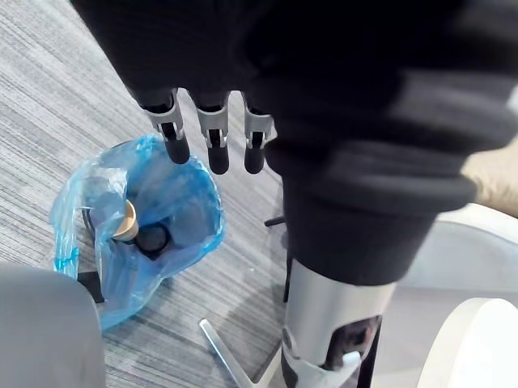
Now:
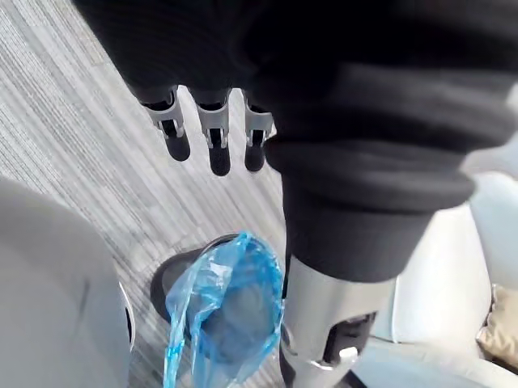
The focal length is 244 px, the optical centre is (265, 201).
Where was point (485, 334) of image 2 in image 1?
hidden
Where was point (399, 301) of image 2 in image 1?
hidden
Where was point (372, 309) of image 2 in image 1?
on the gripper
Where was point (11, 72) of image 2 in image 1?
out of view
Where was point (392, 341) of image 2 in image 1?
hidden
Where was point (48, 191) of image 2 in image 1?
out of view
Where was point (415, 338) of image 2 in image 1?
hidden
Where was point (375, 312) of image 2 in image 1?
on the gripper
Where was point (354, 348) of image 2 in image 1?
on the gripper
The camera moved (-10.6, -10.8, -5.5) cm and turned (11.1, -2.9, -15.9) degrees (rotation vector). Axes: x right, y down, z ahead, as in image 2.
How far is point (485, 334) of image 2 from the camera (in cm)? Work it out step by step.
Match in image 1: hidden, so can't triangulate
Depth ≈ 72.1 cm
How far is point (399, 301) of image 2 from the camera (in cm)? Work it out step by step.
Match in image 1: hidden, so can't triangulate
Depth ≈ 64.2 cm
